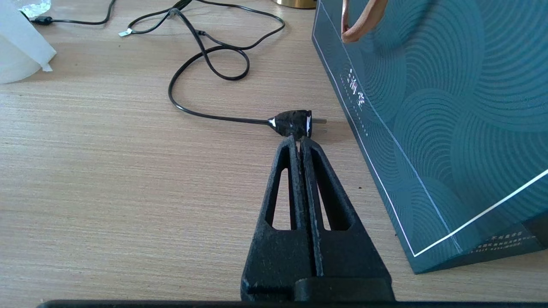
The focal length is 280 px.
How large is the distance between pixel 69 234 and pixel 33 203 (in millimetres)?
51

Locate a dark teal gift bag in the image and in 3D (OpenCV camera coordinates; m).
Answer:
[441,107], at (0.098, -0.028, 0.162)

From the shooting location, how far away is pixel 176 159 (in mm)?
268

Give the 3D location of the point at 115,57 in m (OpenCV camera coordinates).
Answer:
(-0.209, -0.128, 0.358)

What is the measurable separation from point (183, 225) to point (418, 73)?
0.21 meters

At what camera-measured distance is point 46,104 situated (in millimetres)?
308

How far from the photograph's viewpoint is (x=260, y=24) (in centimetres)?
40.5

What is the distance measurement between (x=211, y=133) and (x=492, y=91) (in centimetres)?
23.2

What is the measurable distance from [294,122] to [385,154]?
0.09m

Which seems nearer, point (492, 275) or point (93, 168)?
point (492, 275)

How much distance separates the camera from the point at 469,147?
14.6cm

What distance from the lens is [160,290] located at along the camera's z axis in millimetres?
200

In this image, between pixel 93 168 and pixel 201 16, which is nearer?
pixel 93 168

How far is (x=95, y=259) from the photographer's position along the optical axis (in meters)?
0.21

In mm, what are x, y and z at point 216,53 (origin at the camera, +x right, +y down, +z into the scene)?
(-78, -134, 365)

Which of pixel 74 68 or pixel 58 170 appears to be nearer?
pixel 58 170

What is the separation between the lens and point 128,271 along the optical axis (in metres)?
0.21

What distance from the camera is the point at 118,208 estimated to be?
0.24 meters
